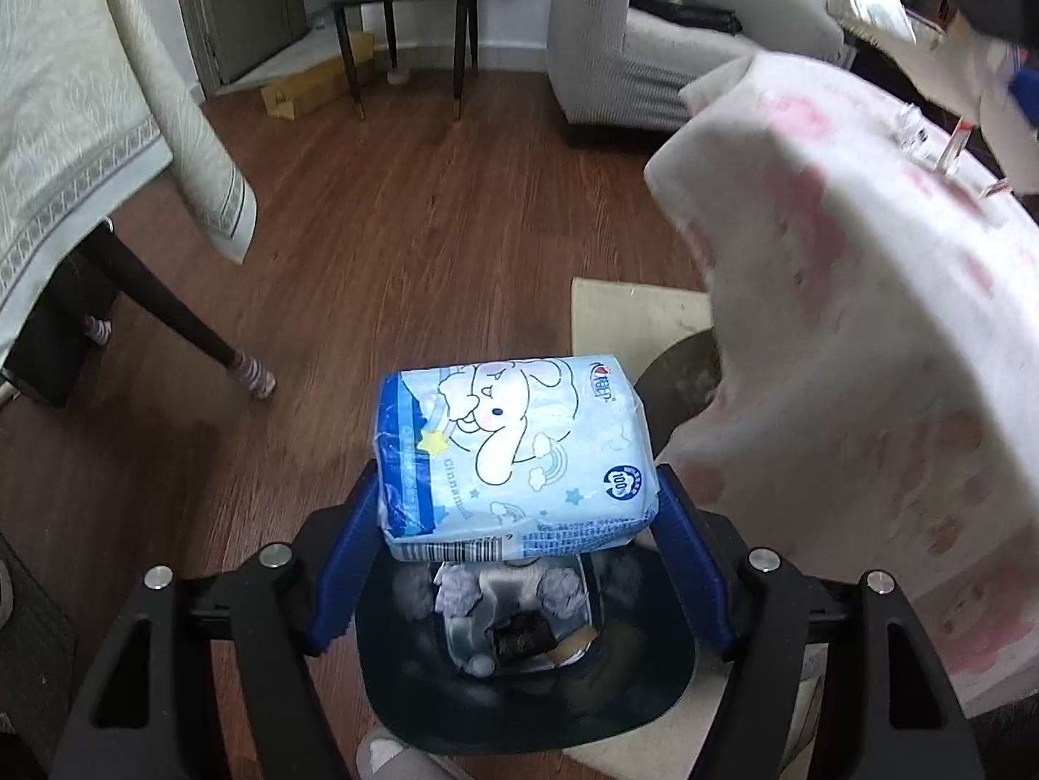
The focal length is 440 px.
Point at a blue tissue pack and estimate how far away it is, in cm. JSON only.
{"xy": [499, 460], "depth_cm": 11.3}
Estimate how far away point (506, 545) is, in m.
0.101
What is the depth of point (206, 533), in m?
0.500
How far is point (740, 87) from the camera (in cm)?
17.4
